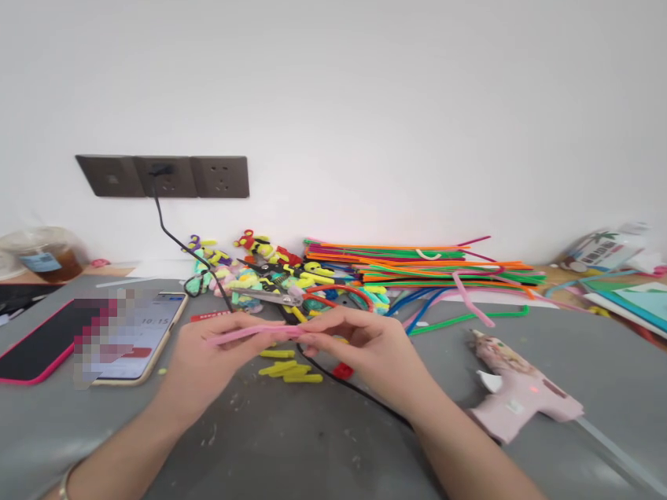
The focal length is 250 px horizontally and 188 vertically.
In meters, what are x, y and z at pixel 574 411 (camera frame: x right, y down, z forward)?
(0.217, 0.201, 0.301)

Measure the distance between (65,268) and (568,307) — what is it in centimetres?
86.8

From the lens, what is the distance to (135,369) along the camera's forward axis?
23.5 centimetres

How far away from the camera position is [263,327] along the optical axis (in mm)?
199

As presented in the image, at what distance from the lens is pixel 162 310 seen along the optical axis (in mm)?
316

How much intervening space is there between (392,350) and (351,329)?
0.050 metres

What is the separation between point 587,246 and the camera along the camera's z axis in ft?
1.935

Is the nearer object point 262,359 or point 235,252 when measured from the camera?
point 262,359

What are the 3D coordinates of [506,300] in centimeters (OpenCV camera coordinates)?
(25.6, 10.2, 46.4)

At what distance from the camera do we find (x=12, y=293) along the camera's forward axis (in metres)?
0.310

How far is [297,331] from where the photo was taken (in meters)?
0.218

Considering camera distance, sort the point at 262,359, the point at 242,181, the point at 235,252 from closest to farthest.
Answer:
the point at 262,359
the point at 242,181
the point at 235,252

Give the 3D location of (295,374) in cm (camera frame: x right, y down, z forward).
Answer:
(-4.4, 18.0, 27.2)

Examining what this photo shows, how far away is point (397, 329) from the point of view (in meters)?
0.230

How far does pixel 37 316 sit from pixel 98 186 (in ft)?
0.913

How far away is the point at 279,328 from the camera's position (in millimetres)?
207

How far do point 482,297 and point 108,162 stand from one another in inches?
25.17

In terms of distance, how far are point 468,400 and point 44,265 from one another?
653mm

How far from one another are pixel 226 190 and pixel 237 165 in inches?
2.11

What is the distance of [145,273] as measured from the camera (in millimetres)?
408

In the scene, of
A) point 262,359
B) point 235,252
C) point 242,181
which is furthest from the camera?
point 235,252
